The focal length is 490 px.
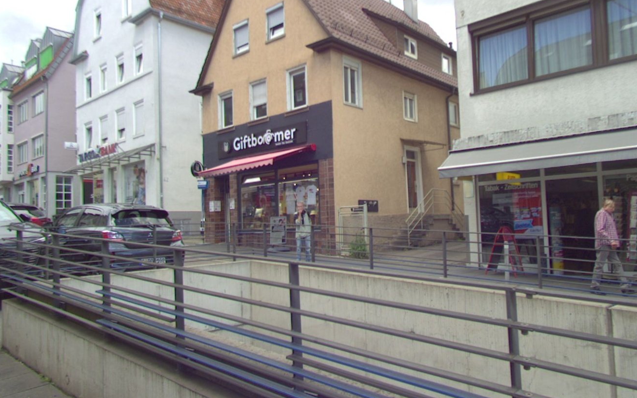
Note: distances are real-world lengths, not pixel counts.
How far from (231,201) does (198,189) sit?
188 centimetres

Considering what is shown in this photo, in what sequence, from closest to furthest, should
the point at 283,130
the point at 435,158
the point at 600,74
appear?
the point at 600,74
the point at 283,130
the point at 435,158

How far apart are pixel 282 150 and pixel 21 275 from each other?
10963 mm

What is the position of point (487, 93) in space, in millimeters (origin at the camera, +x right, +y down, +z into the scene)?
(4226, -2553, 12095)

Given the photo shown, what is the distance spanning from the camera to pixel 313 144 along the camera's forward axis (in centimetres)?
1598

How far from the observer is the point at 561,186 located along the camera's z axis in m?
16.8

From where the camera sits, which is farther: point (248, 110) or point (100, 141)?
point (100, 141)

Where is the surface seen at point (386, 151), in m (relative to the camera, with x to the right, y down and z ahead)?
(2.48, -1.65, 17.58)

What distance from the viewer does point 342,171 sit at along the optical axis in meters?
15.7

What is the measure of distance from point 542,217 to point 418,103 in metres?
9.22

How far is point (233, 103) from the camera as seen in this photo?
1905 centimetres

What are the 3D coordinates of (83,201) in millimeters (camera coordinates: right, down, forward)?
(-14006, 123, 29287)

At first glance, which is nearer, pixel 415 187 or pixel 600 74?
pixel 600 74

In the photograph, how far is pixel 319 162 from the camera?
1581 centimetres

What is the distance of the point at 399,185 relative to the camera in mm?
18031

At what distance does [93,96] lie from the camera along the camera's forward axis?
1102 inches

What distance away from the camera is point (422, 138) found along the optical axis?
64.0 ft

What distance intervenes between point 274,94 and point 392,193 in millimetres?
5500

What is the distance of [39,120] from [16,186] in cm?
679

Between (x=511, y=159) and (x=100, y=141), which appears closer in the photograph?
(x=511, y=159)

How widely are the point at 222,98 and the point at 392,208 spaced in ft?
26.7

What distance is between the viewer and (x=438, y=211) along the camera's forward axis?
65.6ft

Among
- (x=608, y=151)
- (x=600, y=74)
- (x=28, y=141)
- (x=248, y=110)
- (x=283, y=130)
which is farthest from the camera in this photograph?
(x=28, y=141)
